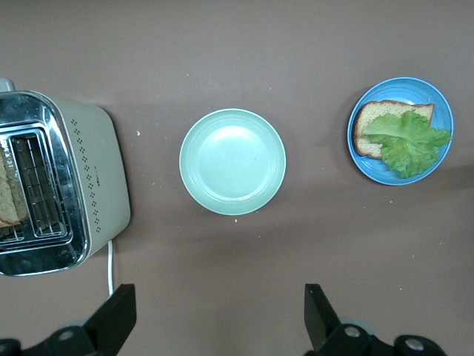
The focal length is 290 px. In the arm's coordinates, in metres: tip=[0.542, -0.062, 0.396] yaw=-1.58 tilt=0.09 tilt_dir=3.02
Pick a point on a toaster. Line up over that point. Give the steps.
Toaster: pixel (75, 185)
Going straight down, the gripper lands at: (236, 177)
Error right in the image ~ -0.212 m
Error up in the image ~ 0.021 m, ignoring height (the point only appears below the landing spot because of the viewpoint)
Image right, in the arm's axes = (cos(yaw), sin(yaw)) = (cos(-1.58), sin(-1.58)) = (-0.009, -1.000)
Image up, in the arm's axes = (-sin(yaw), cos(yaw)) = (1.000, -0.009)
Move = error right * image right + error up * image up = -0.212 * (-0.009, -1.000) + 0.021 * (1.000, -0.009) = (0.023, 0.212) m
New position = tip + move = (0.542, -0.062) + (0.023, 0.212) = (0.565, 0.150) m
Distance to move = sqrt(0.023**2 + 0.212**2) = 0.213 m
Lined up before the move (within 0.02 m)? 0.213 >= 0.02, so no
